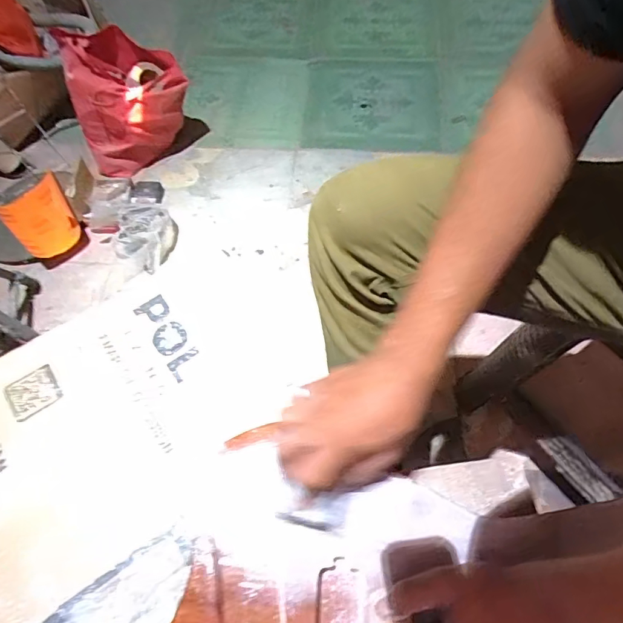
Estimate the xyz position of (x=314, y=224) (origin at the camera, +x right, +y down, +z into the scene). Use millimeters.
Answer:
(3, -87, 464)

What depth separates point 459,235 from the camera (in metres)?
0.35

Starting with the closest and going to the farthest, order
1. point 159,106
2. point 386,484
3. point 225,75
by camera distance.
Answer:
point 386,484 < point 159,106 < point 225,75

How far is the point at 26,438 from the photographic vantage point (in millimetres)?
487

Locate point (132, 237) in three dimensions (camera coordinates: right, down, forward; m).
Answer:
(-0.387, -0.160, 1.004)

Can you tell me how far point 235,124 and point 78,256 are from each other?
0.57 meters

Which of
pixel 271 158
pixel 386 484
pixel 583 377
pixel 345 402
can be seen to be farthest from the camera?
pixel 271 158

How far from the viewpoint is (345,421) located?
374 mm

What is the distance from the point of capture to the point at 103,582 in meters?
0.42

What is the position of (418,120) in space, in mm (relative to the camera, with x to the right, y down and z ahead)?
(295, -529, 1283)

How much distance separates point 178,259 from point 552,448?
857 mm

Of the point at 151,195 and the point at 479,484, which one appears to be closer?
the point at 479,484

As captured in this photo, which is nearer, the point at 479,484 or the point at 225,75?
the point at 479,484

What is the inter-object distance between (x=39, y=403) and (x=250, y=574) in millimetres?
294

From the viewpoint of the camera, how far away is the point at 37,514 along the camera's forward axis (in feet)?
1.49

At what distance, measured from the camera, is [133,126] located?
111.3cm

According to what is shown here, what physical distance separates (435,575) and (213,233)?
0.94m

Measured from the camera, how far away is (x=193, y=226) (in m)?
1.16

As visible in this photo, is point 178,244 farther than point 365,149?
No

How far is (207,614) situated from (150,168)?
109.5cm

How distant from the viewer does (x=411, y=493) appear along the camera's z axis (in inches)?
16.53

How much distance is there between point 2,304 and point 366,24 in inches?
52.92

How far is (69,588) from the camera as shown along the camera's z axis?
0.42 meters
